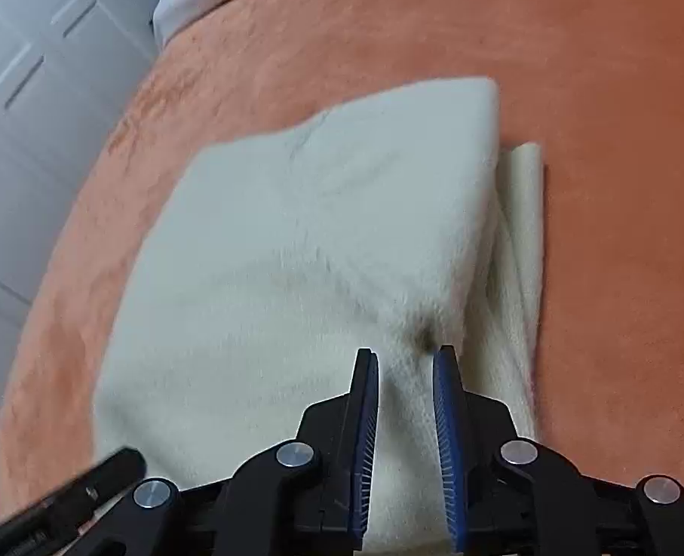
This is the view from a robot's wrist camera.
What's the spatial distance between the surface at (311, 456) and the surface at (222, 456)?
0.109 metres
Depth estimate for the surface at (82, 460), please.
0.332 metres
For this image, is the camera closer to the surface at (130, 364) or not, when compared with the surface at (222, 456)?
no
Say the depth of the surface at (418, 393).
0.144 metres
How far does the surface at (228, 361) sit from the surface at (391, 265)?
0.082 metres
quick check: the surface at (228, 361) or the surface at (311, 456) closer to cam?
the surface at (311, 456)
